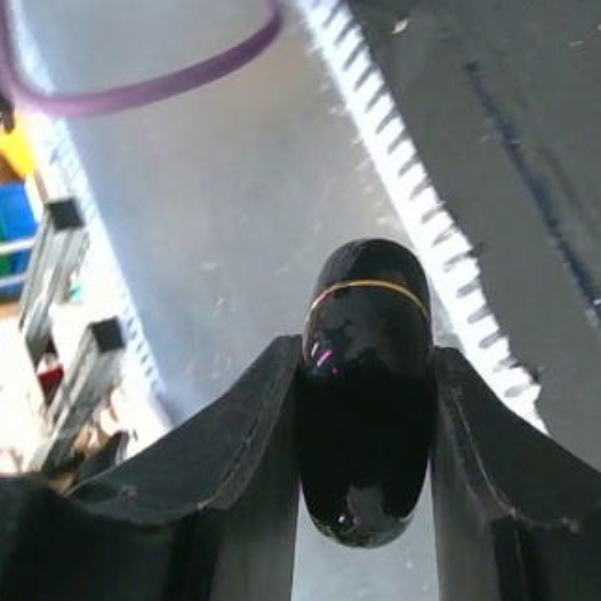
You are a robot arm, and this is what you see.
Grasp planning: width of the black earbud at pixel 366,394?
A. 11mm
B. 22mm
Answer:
B.
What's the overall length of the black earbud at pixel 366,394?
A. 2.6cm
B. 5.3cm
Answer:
B.
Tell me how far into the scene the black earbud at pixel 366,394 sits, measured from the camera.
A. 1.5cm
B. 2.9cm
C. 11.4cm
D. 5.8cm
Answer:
C.
